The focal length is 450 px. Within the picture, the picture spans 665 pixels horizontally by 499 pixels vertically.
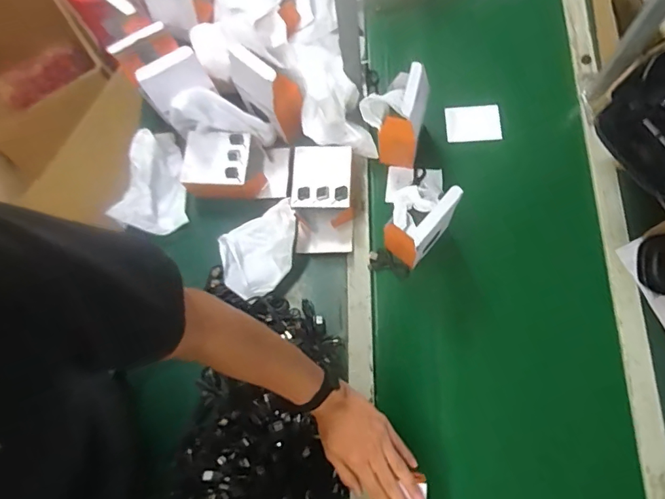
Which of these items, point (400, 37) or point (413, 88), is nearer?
point (413, 88)

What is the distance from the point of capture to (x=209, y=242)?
2.594 feet

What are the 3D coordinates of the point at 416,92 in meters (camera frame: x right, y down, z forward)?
(0.126, -0.234, 0.654)

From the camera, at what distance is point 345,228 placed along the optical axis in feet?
2.51

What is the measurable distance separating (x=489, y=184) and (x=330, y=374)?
1.444 ft

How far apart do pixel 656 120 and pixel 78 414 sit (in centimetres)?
81.6

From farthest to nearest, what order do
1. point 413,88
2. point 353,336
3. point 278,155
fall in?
point 278,155 → point 353,336 → point 413,88

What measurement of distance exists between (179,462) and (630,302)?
74.4cm

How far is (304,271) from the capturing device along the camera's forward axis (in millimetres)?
762

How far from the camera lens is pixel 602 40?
799 millimetres

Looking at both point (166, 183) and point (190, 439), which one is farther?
point (166, 183)

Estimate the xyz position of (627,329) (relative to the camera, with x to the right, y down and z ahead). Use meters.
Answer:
(0.476, 0.128, 0.680)

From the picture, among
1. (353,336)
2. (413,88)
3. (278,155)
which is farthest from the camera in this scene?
(278,155)

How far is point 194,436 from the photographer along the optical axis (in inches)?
27.35

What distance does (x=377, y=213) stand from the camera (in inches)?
30.53

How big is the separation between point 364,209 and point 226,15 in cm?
37.0

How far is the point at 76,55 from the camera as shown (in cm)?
167.4

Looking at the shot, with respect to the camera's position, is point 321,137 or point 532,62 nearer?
point 321,137

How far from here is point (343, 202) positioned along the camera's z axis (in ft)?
2.35

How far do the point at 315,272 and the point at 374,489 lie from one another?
34.1 centimetres

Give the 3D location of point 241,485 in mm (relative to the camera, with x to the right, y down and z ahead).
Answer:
(-128, 334, 645)

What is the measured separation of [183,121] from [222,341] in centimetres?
45.5

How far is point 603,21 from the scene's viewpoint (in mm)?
789
